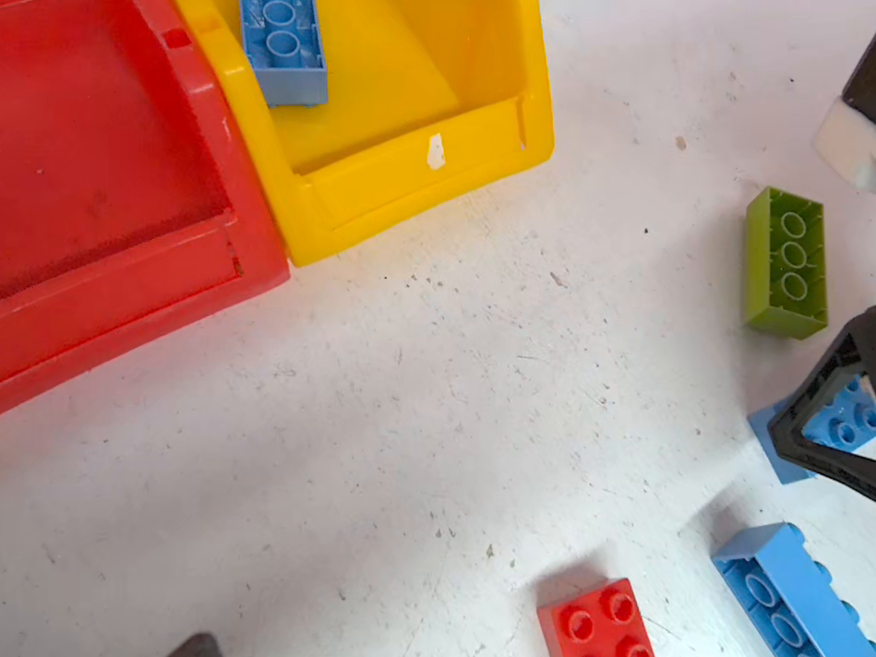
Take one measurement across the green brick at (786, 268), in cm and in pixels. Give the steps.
True size: about 6.9 cm
Edges: (785, 336), (788, 193)
Size in the image = sqrt((788 - 785)^2 + (336 - 193)^2) = 143 px
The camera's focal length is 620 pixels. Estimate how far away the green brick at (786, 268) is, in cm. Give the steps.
Distance from the camera = focal length * true size / size in the image = 620 * 6.9 / 143 = 29.9 cm
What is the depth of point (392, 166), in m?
0.232
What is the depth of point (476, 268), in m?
0.275
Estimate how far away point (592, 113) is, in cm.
32.4
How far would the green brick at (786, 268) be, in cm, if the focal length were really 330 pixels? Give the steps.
Distance from the camera = focal length * true size / size in the image = 330 * 6.9 / 143 = 15.9 cm
